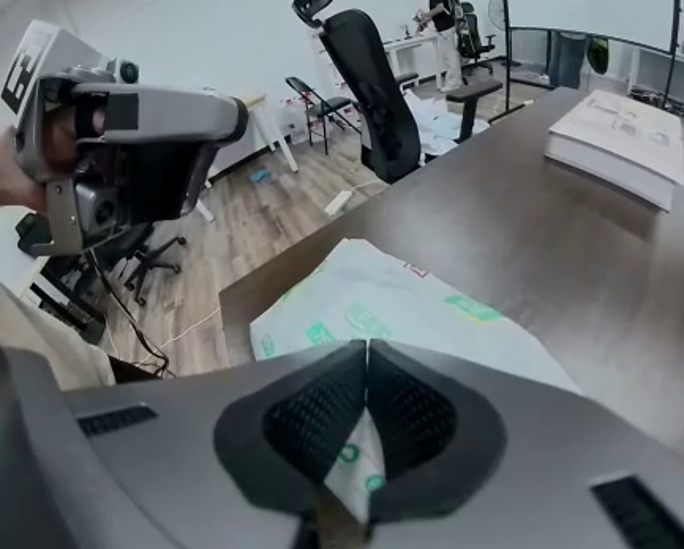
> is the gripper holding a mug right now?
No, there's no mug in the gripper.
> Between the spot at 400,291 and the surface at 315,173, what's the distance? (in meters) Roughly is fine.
The spot at 400,291 and the surface at 315,173 sit about 2.1 meters from each other.
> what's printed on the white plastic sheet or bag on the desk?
mostly green printed markings
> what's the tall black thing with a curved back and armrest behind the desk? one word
chair
